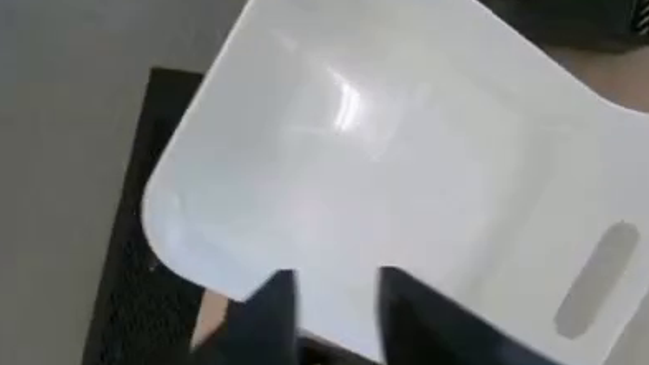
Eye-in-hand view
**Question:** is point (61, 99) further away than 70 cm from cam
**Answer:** Yes.

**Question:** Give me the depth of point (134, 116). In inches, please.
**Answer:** About 54 in.

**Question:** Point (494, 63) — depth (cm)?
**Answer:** About 24 cm.

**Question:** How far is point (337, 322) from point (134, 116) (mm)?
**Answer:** About 1291 mm.

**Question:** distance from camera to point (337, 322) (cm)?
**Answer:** About 21 cm.

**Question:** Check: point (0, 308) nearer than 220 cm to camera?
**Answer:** Yes.

